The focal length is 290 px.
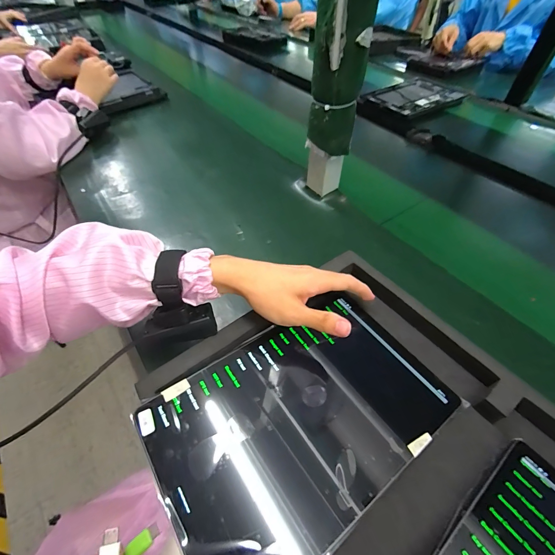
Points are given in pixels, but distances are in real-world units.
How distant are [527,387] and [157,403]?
1.094 ft

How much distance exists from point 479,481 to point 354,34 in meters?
0.46

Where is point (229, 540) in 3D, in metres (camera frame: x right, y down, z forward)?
(-0.032, 0.179, 0.199)

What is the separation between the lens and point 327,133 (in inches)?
16.51

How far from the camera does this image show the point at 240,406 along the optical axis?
1095 mm

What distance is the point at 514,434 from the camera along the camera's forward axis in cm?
26.1

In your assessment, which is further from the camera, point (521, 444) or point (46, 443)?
point (46, 443)

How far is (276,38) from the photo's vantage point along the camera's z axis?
1176 millimetres

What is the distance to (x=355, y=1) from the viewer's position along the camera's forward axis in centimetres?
31.6

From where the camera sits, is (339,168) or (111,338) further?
(111,338)

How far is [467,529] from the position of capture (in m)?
0.21

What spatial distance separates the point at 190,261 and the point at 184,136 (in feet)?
1.67

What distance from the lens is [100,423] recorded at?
95.7 cm

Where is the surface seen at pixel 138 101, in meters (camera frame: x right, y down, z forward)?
(-0.369, -0.466, 0.776)

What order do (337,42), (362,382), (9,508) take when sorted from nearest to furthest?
(337,42) < (362,382) < (9,508)

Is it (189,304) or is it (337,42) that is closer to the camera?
(189,304)

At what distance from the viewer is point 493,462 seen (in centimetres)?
24.4

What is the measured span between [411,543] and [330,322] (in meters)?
0.17

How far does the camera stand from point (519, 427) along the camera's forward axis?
0.868 feet

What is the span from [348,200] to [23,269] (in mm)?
439

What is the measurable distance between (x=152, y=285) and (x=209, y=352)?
8.7 centimetres

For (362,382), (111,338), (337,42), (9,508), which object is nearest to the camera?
(337,42)

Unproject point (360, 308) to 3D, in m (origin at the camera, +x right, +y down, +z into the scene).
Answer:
(0.099, 0.037, 0.350)
